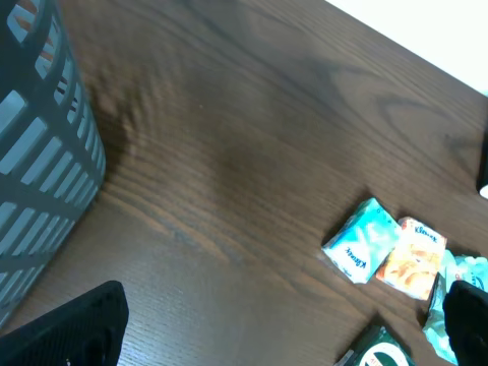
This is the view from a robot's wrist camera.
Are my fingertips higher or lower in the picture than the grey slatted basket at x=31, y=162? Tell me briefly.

The fingertips are lower in the picture.

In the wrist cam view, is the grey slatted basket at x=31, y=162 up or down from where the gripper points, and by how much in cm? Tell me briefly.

0.9 centimeters up in the tool frame.

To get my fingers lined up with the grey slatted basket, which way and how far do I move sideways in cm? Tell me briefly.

Around 12.7 centimeters left.

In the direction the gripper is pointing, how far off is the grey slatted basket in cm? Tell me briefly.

About 8.2 centimeters along the axis.

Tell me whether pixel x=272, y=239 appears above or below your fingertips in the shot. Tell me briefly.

In the shot, pixel x=272, y=239 is above the fingertips.

